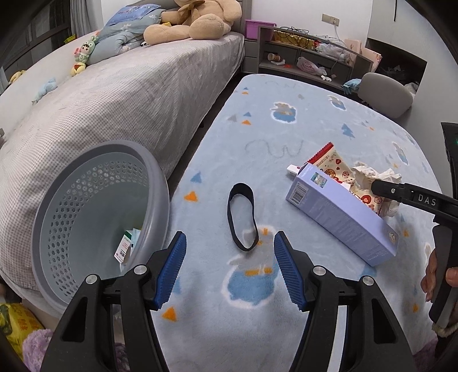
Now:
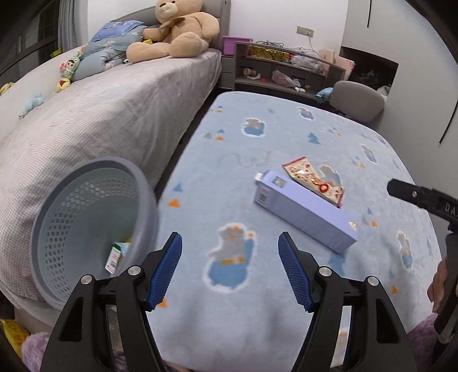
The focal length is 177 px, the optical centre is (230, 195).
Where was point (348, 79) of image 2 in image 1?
[375, 71]
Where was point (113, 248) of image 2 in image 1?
[124, 236]
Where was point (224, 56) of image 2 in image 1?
[247, 40]
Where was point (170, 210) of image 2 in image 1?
[187, 205]
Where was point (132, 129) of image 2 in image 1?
[148, 110]
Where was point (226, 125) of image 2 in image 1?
[253, 108]
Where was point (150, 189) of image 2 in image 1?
[163, 179]
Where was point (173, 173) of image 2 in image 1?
[192, 160]
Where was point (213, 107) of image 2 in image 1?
[238, 89]
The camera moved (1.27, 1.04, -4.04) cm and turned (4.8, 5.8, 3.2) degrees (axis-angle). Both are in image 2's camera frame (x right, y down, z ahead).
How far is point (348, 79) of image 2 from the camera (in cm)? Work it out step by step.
Same point in image 1: (375, 71)
Lens distortion: too large to triangulate
Depth ≈ 103.1 cm
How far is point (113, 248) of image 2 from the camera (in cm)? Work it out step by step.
Same point in image 1: (124, 236)
Lens distortion: too large to triangulate
Depth ≈ 36.8 cm
